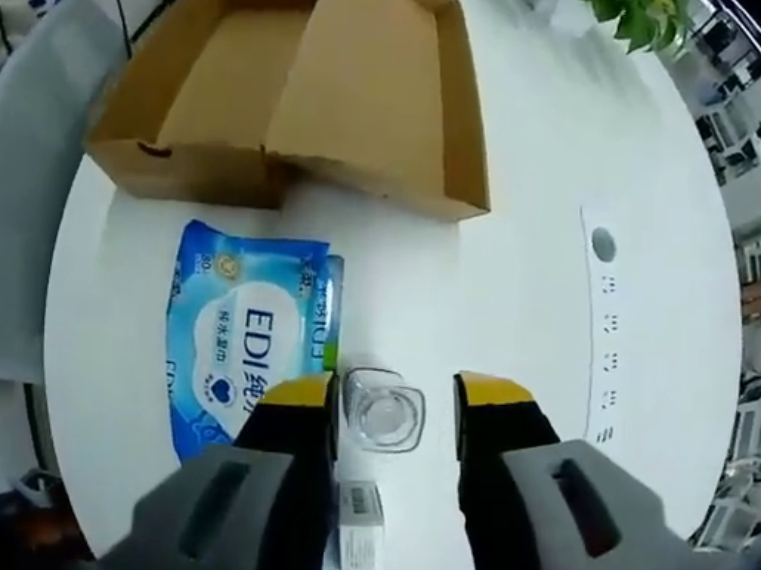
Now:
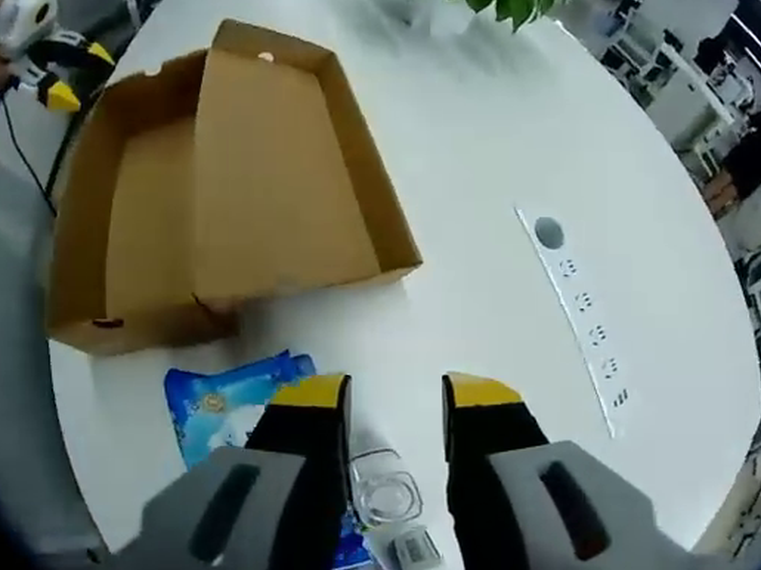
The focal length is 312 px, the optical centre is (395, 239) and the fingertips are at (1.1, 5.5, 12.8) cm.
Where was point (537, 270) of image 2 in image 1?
[580, 273]
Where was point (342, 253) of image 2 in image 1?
[414, 163]
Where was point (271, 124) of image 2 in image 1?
[384, 37]
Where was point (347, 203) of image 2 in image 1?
[433, 125]
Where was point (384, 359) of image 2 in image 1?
[414, 291]
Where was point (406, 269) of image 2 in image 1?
[469, 210]
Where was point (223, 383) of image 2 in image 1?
[247, 249]
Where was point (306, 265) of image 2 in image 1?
[378, 161]
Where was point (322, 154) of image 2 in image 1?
[423, 80]
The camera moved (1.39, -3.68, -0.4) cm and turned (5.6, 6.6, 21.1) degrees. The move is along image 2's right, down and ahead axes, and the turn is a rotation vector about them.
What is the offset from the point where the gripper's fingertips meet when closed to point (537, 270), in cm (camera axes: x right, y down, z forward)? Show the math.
In image 1: (580, 273)
Lens distortion: too large to triangulate
Depth ~ 29.9 cm
Right of the camera ~ 14.7 cm
Down from the camera ~ 3.3 cm
From the fingertips = (right, down, depth) - fingertips = (14.7, 3.3, 29.9) - (1.1, 5.5, 12.8) = (13.6, -2.2, 17.1) cm
Between the fingers? no
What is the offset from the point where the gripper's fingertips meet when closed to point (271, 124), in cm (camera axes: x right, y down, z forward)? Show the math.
In image 1: (384, 37)
Lens distortion: too large to triangulate
Depth ~ 26.4 cm
Right of the camera ~ -11.8 cm
Down from the camera ~ -10.9 cm
From the fingertips = (right, down, depth) - fingertips = (-11.8, -10.9, 26.4) - (1.1, 5.5, 12.8) = (-12.9, -16.4, 13.6) cm
Between the fingers? no
